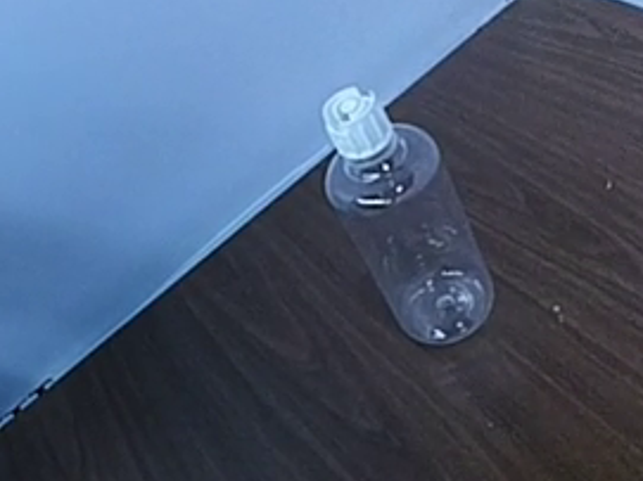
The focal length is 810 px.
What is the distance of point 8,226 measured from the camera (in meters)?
0.637

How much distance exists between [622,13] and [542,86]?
117 millimetres

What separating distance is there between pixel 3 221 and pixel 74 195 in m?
0.065

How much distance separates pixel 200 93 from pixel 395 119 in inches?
6.73

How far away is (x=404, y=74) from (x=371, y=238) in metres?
0.378

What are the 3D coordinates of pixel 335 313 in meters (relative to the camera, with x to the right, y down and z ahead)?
(0.010, 0.053, 0.587)

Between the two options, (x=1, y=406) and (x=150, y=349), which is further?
(x=1, y=406)

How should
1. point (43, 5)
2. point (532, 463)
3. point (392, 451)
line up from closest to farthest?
point (532, 463) → point (392, 451) → point (43, 5)

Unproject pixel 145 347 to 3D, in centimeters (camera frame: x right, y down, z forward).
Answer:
(-14.2, 8.7, 64.0)

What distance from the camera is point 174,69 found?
26.11 inches

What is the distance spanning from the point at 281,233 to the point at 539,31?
0.302 m

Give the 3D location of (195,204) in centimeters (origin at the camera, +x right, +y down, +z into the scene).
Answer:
(-11.5, -3.3, 73.2)

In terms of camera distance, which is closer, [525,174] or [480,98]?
[525,174]

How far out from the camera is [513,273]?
0.545 m

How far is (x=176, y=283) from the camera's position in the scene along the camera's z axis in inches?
26.74

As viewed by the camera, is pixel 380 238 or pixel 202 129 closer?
pixel 380 238

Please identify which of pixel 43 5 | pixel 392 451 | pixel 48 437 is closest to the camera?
pixel 392 451

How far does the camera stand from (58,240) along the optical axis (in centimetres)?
66.8

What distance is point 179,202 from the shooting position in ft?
2.362

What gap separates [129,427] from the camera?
588 millimetres

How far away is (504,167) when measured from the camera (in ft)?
2.019

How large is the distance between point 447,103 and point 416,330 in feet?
0.810

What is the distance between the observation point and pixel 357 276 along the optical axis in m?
0.602
